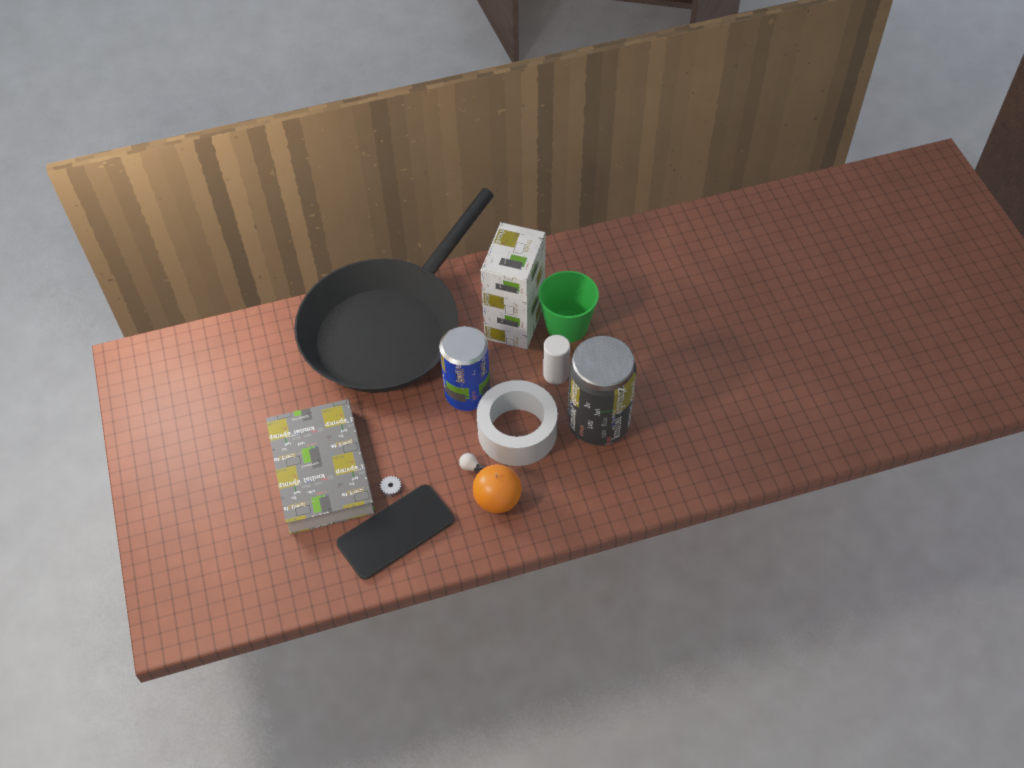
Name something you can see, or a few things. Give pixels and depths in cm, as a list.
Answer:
- pan (381, 317): 182.8 cm
- phone (395, 531): 161.9 cm

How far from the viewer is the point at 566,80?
2041 millimetres

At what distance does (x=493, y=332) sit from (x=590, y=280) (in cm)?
16.2

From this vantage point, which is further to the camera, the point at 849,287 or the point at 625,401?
the point at 849,287

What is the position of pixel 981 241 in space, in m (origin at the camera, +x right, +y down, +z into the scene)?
(0.736, -0.223, 1.900)

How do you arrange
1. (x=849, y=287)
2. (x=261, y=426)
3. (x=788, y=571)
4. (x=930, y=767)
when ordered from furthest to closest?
1. (x=788, y=571)
2. (x=930, y=767)
3. (x=849, y=287)
4. (x=261, y=426)

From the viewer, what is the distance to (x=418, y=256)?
2.289 m

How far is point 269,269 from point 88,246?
0.320m

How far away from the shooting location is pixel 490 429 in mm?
1660

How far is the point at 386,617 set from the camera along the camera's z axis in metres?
2.212

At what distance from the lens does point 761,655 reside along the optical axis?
216.0cm

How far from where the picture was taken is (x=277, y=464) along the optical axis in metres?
1.652

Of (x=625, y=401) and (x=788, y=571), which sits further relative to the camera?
(x=788, y=571)

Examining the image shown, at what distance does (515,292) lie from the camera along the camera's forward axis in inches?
66.60

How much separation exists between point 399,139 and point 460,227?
10.79 inches

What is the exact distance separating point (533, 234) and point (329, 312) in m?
0.347

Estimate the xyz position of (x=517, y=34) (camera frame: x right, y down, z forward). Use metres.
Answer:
(0.013, -0.856, 2.967)

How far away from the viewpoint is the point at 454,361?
1.637 m
